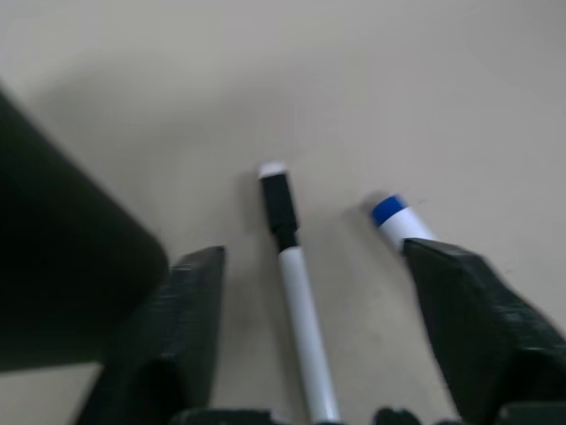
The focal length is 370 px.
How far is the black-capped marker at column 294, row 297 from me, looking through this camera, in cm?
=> 13.5 cm.
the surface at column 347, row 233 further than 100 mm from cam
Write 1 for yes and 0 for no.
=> 1
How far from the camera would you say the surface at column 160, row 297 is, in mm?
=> 69 mm.
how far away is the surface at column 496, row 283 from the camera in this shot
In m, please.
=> 0.072 m.
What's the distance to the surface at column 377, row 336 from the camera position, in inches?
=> 5.2 in.
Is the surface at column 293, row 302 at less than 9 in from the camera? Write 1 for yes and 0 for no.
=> 1
